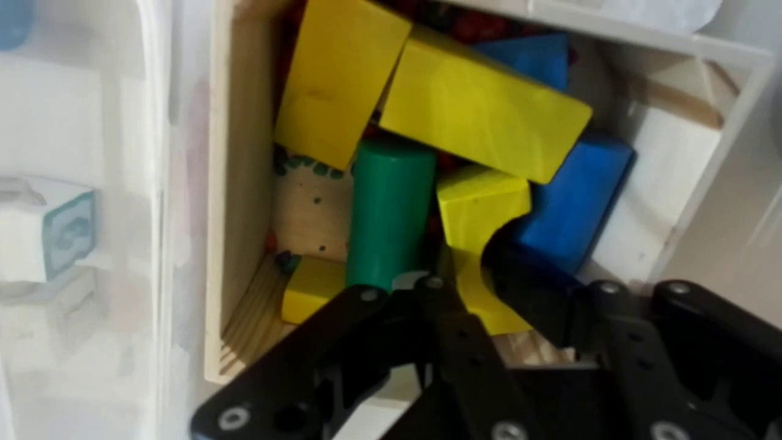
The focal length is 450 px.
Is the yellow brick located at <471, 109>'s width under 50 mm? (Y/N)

Y.

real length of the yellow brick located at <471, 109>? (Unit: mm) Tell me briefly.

Probably 61 mm.

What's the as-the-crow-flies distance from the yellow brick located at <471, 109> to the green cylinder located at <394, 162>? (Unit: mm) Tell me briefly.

The distance is about 29 mm.

